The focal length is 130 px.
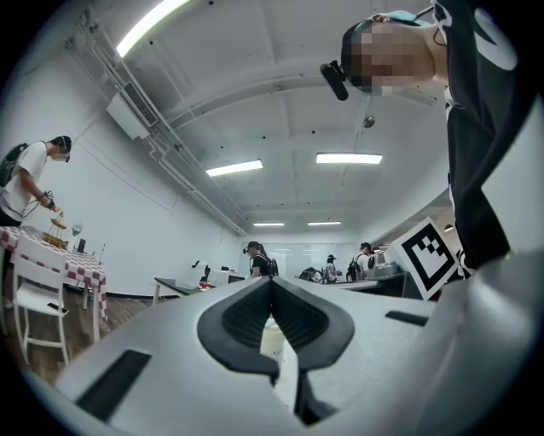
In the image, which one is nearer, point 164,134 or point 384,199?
point 164,134

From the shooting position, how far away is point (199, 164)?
235.2cm

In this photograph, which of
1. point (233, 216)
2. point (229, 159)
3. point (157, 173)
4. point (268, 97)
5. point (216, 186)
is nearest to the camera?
point (268, 97)

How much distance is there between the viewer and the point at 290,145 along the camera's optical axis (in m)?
2.615

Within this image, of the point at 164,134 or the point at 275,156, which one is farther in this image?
the point at 275,156

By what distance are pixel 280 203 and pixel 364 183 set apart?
304.9cm

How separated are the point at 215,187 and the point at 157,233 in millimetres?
2337

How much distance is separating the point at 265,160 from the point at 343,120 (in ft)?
6.492

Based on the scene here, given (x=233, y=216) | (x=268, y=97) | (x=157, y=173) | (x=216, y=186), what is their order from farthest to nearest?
1. (x=233, y=216)
2. (x=216, y=186)
3. (x=157, y=173)
4. (x=268, y=97)

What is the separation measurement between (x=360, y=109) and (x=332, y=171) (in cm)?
176.4

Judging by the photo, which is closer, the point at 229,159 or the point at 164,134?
the point at 164,134

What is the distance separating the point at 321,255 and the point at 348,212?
7.215 feet

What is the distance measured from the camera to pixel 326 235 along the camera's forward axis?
522.6 centimetres

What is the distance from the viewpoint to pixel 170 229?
104.56 inches

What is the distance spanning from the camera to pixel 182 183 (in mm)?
2593

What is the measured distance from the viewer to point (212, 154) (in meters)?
2.885

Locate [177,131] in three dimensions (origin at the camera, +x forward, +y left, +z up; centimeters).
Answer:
(214.8, 211.9, 193.7)

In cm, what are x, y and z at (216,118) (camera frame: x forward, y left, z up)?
(200.7, 109.5, 196.4)

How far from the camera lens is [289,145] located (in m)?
2.627

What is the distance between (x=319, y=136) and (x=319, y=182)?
1.576 meters

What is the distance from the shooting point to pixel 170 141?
196.6 centimetres

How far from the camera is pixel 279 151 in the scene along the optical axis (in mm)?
2804

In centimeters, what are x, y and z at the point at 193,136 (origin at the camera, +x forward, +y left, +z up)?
(232.9, 179.1, 186.1)
